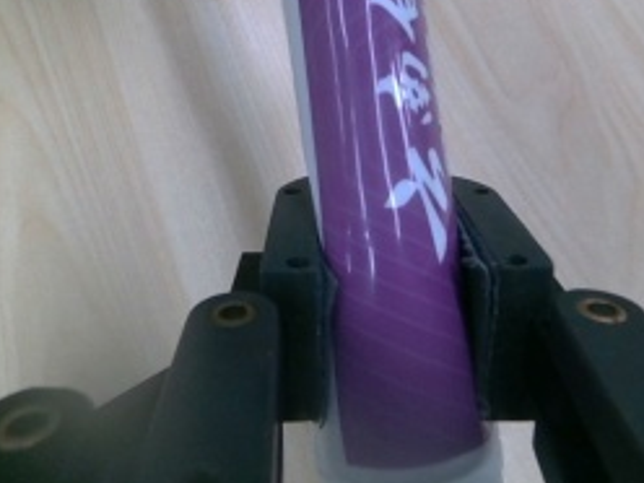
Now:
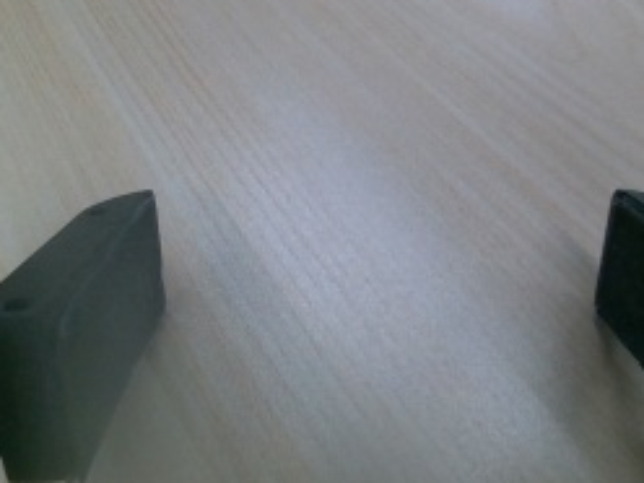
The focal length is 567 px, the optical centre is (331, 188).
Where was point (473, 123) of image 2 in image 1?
hidden
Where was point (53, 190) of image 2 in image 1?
[200, 190]
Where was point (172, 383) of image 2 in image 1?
hidden
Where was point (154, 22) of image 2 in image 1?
[279, 75]
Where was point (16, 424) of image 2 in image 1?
on the gripper
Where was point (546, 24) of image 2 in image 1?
[548, 142]
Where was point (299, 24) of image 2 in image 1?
hidden
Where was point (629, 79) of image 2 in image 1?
[590, 198]
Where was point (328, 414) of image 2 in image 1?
hidden
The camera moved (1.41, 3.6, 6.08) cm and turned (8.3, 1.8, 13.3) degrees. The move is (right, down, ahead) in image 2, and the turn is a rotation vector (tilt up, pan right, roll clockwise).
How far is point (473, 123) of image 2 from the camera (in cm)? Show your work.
In image 1: hidden, so can't triangulate
Depth by eye ≈ 12.3 cm
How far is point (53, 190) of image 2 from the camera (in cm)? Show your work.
In image 1: (200, 190)
Lens distortion: small
With the camera's turn undone = (200, 190) rotated by (-8.3, -1.8, -13.3) degrees = (193, 305)
Parallax in x = 193 - 53 = 140 px
Pixels from centre = 193 - 331 = -138 px
Depth = (focal length · move right - pixels from centre · move ahead) / parallax = (567 · 1.41 - (-138) · 6.08) / 140 = (799.47 - (-839.04)) / 140 = 1638.51 / 140 = 11.7 cm
